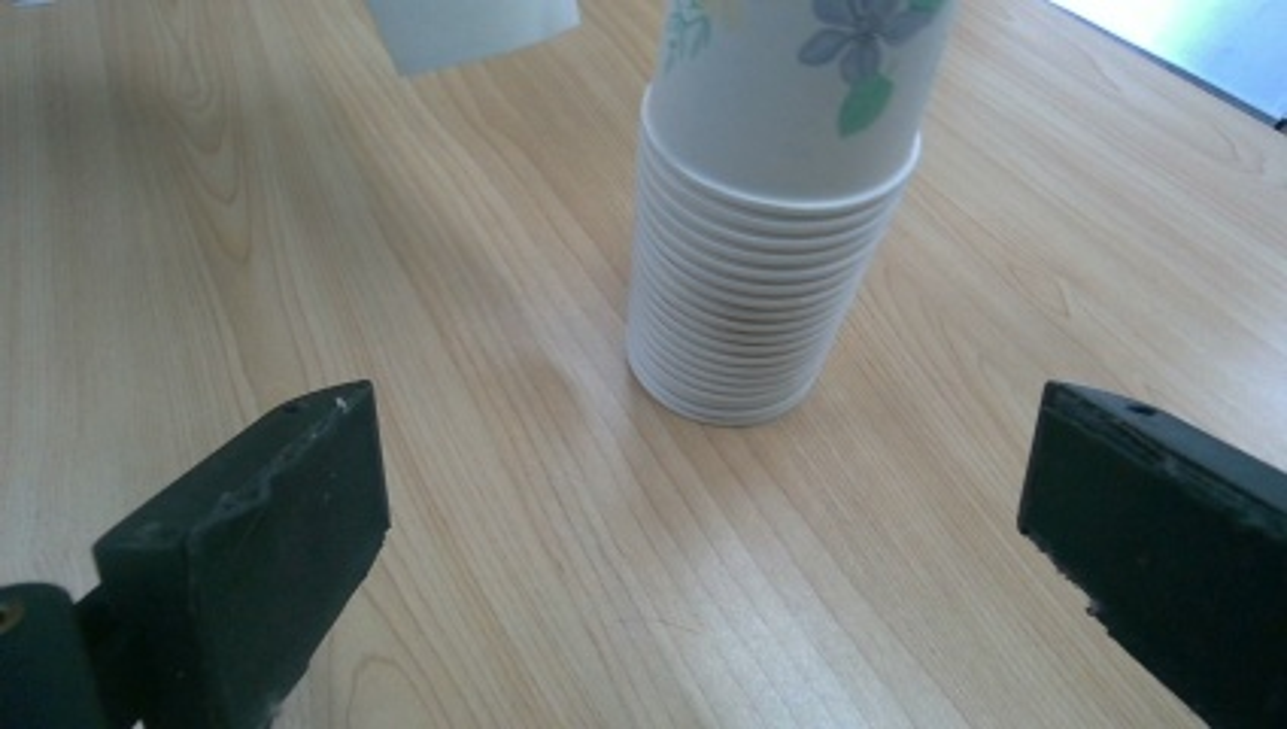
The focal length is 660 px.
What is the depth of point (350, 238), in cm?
27.6
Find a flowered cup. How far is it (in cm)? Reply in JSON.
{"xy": [793, 80], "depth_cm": 13.1}
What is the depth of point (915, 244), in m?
0.29
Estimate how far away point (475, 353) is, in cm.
24.4
